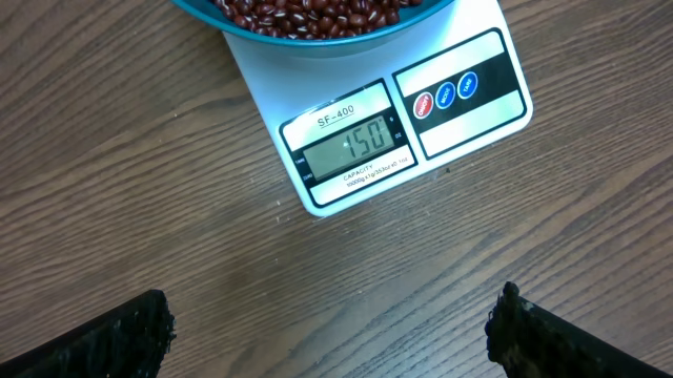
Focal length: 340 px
The display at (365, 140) wider than 2 inches?
Answer:
no
Where the white scale at (376, 113) currently is, that's where the display at (365, 140) should go; what's the move in the camera's left/right, up/down and forward/back directions? [inches]
Answer:
0.3 inches to the right, 0.6 inches up, 0.1 inches back
